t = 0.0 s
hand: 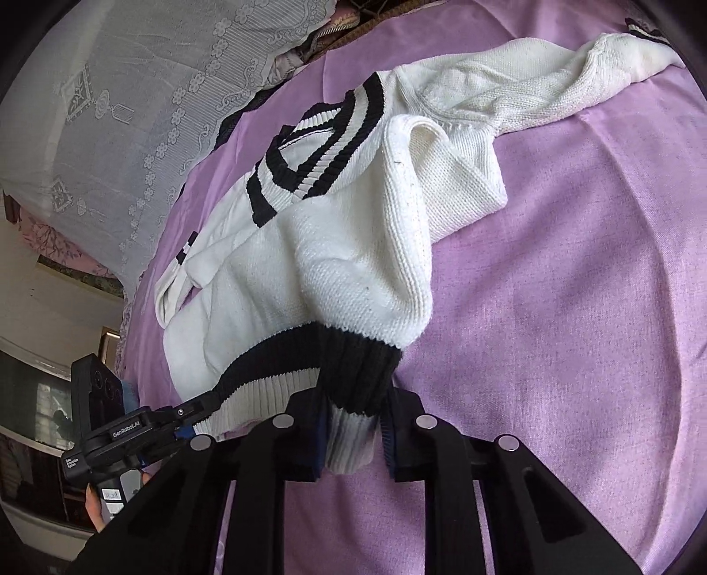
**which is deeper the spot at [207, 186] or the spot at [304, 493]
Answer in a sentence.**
Measured from the camera, the farther of the spot at [207, 186] and the spot at [304, 493] is the spot at [207, 186].

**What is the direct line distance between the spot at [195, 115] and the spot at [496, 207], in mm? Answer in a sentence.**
The spot at [195, 115] and the spot at [496, 207] are 744 millimeters apart.

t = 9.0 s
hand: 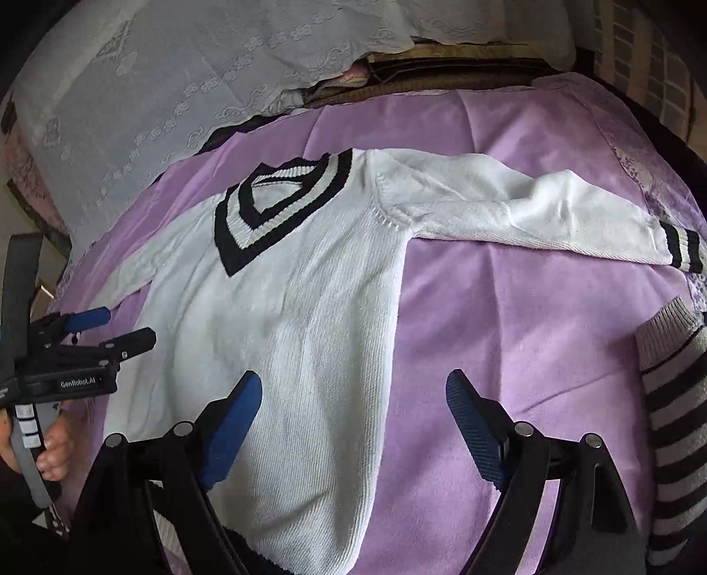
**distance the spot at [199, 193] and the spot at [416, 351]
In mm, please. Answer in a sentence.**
The direct distance between the spot at [199, 193] and the spot at [416, 351] works out to 515 millimeters.

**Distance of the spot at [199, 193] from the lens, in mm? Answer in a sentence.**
The camera is separated from the spot at [199, 193] by 452 millimeters.

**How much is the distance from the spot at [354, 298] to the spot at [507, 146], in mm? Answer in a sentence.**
The Euclidean distance from the spot at [354, 298] to the spot at [507, 146] measures 270 millimeters.

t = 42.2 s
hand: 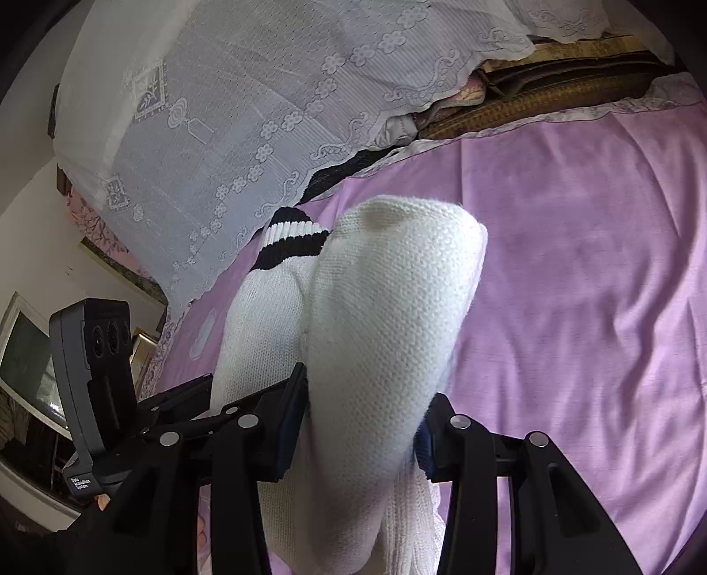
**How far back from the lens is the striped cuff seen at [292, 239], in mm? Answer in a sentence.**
The striped cuff seen at [292, 239] sits 186 millimeters from the camera.

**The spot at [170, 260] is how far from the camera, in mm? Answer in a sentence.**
The camera sees the spot at [170, 260] at a depth of 860 millimeters.

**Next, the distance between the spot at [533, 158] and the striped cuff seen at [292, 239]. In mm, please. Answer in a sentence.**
Measured in 3D, the distance from the spot at [533, 158] to the striped cuff seen at [292, 239] is 300 millimeters.

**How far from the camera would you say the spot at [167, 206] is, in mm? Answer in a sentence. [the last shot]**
The distance from the camera to the spot at [167, 206] is 681 millimeters.

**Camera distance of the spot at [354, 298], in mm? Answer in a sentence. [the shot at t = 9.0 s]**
The camera's distance to the spot at [354, 298] comes out to 202 millimeters.

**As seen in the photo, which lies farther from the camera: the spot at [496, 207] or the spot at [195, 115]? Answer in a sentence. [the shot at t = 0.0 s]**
Checking the spot at [496, 207] against the spot at [195, 115], the farther from the camera turns out to be the spot at [195, 115].

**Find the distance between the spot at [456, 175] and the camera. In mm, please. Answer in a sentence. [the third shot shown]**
The spot at [456, 175] sits 324 millimeters from the camera.

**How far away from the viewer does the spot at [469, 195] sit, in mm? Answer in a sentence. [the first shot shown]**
The spot at [469, 195] is at a depth of 117 millimeters.

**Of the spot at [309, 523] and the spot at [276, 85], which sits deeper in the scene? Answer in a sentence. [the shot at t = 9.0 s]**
Of the two, the spot at [309, 523] and the spot at [276, 85], the farther is the spot at [276, 85].

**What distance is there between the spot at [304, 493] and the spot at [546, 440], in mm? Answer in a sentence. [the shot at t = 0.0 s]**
The distance of the spot at [304, 493] from the spot at [546, 440] is about 138 millimeters.

